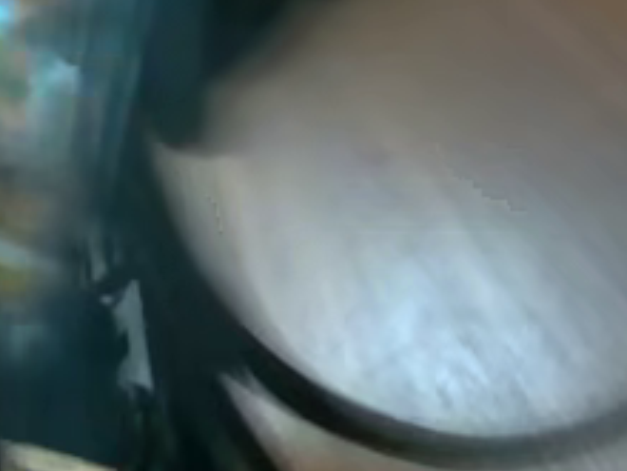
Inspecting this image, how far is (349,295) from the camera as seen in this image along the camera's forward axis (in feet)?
1.217

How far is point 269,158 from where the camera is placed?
46.0cm

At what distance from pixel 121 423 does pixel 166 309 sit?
79mm

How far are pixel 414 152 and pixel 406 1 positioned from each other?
7.9cm

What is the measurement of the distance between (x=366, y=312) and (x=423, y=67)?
0.334 ft

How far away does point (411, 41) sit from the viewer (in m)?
0.399

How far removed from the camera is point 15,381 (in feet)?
1.193

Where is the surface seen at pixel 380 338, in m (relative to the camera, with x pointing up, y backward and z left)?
(-0.038, -0.346, -0.023)

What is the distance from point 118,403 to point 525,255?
0.607 feet

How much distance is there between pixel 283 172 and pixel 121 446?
0.150 meters

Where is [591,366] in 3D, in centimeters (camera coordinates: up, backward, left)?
(-3.7, -27.1, -7.5)

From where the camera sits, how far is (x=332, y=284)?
382 mm

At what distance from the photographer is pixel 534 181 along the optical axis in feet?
1.035

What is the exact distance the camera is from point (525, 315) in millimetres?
297

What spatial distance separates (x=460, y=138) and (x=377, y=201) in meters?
0.043

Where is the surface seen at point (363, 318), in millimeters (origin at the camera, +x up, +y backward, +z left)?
(-32, -359, -18)

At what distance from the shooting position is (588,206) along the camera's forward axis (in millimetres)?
293

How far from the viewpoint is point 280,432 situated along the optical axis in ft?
1.232

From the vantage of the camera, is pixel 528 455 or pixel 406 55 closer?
pixel 528 455
